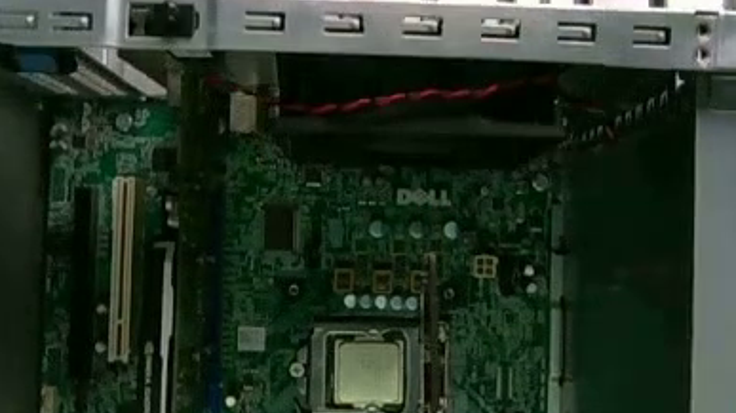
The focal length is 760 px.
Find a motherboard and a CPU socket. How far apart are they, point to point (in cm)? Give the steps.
Motherboard: at (231, 396), depth ≈ 36.0 cm
CPU socket: at (366, 364), depth ≈ 36.0 cm
Offset across the image ≈ 6.6 cm
Depth offset = 36.0 - 36.0 = 0.0 cm
Straight-line distance = sqrt(offset across the image^2 + depth offset^2) = sqrt(6.6^2 + 0.0^2) = 6.6 cm
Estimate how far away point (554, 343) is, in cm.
37.5
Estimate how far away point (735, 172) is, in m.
0.23
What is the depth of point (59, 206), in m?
0.36
